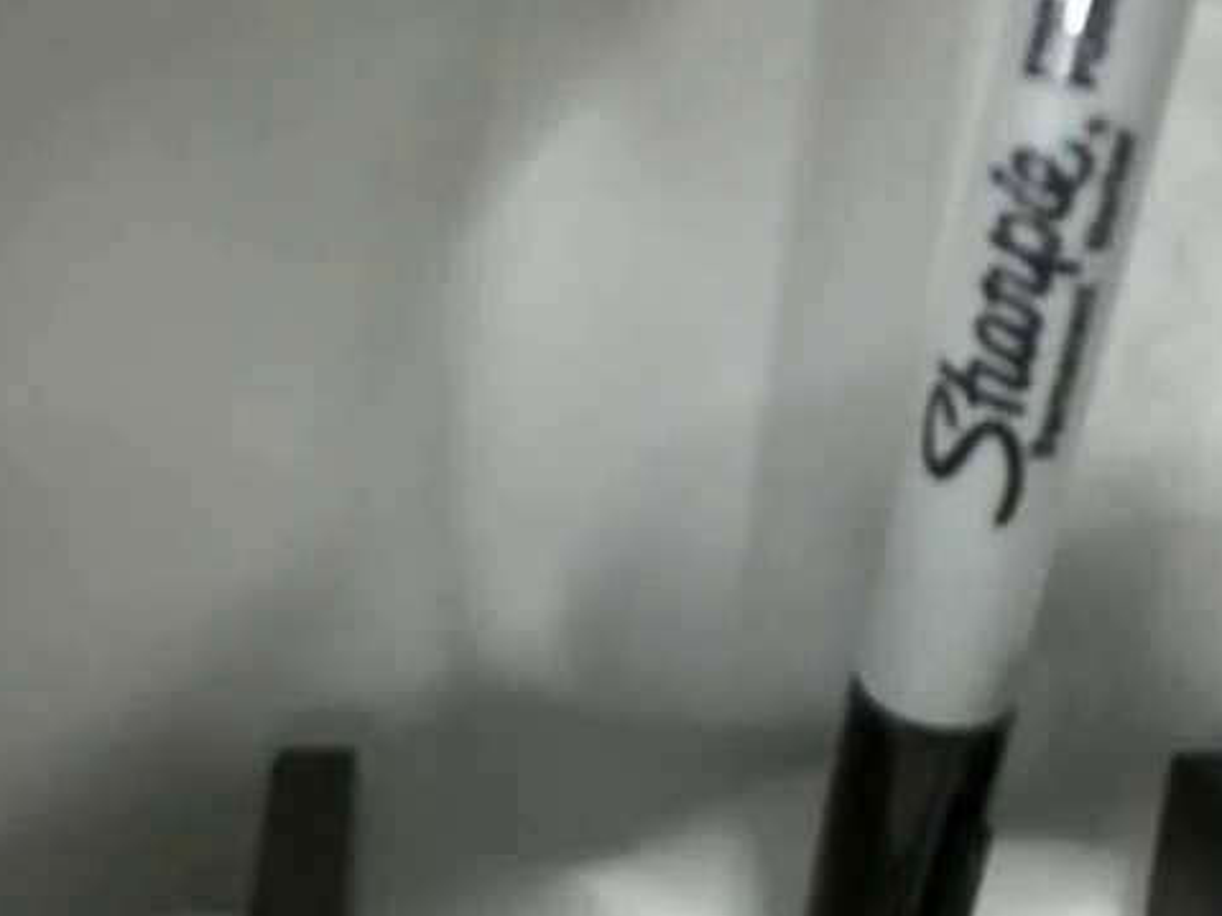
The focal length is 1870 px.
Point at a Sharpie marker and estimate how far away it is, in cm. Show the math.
Pixel: (1008, 401)
Edges: (921, 408), (1067, 443)
Span in pixels = √((1067 − 921)² + (443 − 408)²) = 150 px
Real span ≈ 1.1 cm
Distance = focal length × real span / span in pixels = 1870 × 1.1 / 150 = 13.7 cm
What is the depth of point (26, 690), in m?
0.14
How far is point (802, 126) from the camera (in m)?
0.16
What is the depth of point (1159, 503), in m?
0.17
